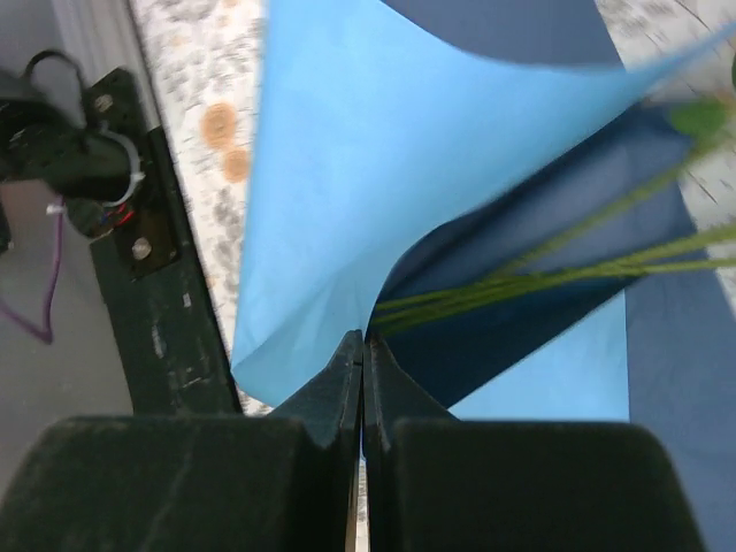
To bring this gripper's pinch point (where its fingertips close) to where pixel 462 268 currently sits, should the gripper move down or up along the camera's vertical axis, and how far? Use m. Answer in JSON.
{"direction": "up", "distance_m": 0.028}

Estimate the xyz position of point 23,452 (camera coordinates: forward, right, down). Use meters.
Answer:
(0.508, -0.392, 0.195)

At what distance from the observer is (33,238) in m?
0.497

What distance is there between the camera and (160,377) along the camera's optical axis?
1.404 ft

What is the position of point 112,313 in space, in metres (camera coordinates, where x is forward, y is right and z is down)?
(0.452, -0.258, 0.033)

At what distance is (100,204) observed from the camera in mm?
424

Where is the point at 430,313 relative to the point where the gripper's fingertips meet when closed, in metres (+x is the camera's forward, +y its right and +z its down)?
(0.162, 0.044, 0.003)

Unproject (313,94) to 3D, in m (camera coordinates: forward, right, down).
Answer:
(0.342, -0.042, -0.141)

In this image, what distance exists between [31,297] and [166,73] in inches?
11.68

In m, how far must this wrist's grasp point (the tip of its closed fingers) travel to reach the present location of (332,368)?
0.044

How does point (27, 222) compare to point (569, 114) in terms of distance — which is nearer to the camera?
point (569, 114)

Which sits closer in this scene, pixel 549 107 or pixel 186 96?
pixel 549 107

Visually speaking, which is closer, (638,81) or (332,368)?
(332,368)

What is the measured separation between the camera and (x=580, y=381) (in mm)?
287

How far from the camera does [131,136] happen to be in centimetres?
42.6

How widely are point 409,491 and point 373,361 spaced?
0.262 feet

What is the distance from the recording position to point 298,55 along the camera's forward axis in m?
0.344

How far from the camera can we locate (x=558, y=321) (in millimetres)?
291

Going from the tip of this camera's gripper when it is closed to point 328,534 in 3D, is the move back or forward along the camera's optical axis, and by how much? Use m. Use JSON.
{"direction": "back", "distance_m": 0.093}

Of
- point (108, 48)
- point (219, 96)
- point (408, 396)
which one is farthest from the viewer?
point (108, 48)

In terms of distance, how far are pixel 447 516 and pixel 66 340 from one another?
56.2 cm

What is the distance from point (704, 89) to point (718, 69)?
0.012 meters

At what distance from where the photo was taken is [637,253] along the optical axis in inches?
10.80

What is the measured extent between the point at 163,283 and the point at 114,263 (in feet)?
0.225

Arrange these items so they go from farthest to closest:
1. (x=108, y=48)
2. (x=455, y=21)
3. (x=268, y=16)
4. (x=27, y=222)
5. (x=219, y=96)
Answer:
(x=27, y=222) > (x=108, y=48) > (x=219, y=96) > (x=268, y=16) > (x=455, y=21)

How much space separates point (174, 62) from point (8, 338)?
1.228 ft

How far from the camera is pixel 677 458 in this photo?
0.269 meters
